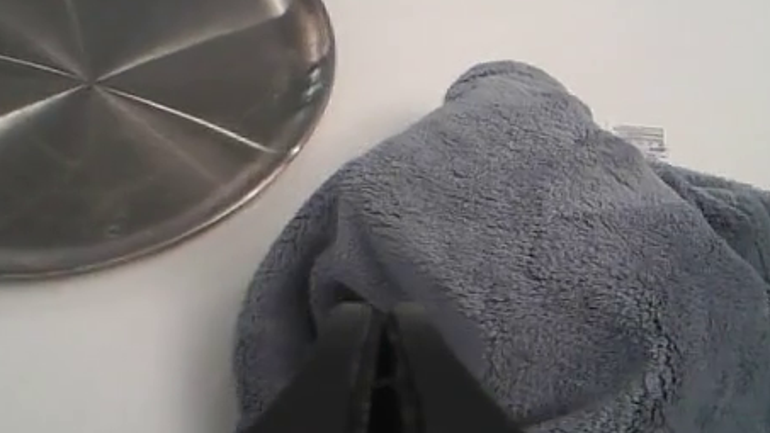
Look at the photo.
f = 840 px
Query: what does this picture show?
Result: a gripper over a fuzzy grey-blue cloth on a white surface, with a shiny round plate beside it.
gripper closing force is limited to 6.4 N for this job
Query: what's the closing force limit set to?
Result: 6.4 N
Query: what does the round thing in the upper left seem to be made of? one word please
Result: metal
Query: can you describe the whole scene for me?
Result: a fluffy grey-blue cloth lies bunched up on a white surface, with a small white tag sticking out near its right side. a shiny round metal plate sits at the upper left, partly out of frame. the dark gripper fingers reach in from the bottom over the cloth.
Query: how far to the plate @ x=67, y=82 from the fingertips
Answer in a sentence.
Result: The straight-line distance between the gripper tips and the plate @ x=67, y=82 is 38.3 cm.
